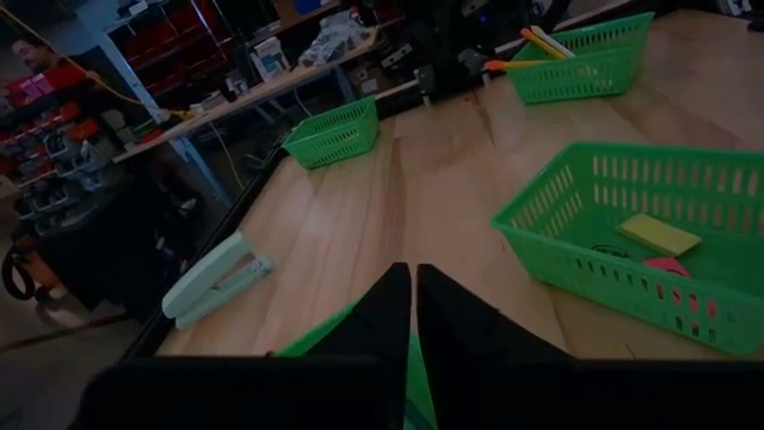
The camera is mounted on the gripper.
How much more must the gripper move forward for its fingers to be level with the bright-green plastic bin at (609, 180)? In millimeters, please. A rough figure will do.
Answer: 189 millimetres or so.
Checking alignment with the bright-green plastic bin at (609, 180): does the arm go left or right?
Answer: Confirmed: right.
